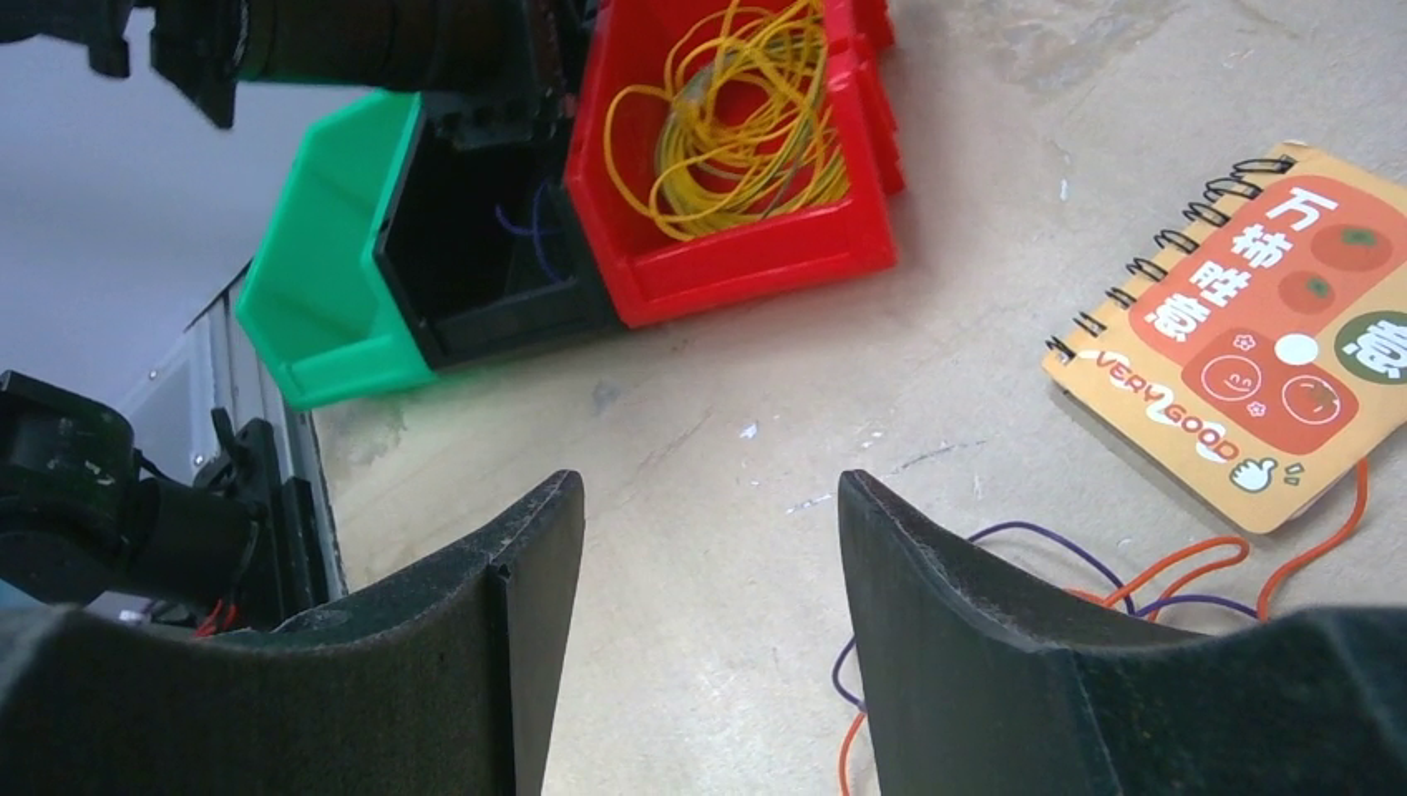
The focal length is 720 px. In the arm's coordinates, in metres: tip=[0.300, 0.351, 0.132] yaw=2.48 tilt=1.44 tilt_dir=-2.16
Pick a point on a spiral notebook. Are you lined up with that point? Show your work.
Spiral notebook: at (1233, 357)
Where the gripper would land if lowered vertically: (888, 611)
Error right in the image ≈ 0.115 m
Error up in the image ≈ 0.055 m
Image right, in the arm's axes = (cos(yaw), sin(yaw)) = (cos(2.48), sin(2.48)) = (-0.789, 0.614)
Image up, in the arm's axes = (-sin(yaw), cos(yaw)) = (-0.614, -0.789)
Move = error right × image right + error up × image up = 0.115 × (-0.789, 0.614) + 0.055 × (-0.614, -0.789) = (-0.125, 0.027) m
Goal = tip + move = (0.300, 0.351) + (-0.125, 0.027) = (0.175, 0.378) m
Distance to move = √((-0.125)² + 0.027²) = 0.128 m
Lined up (within 0.02 m)? 0.128 ≥ 0.02, so no
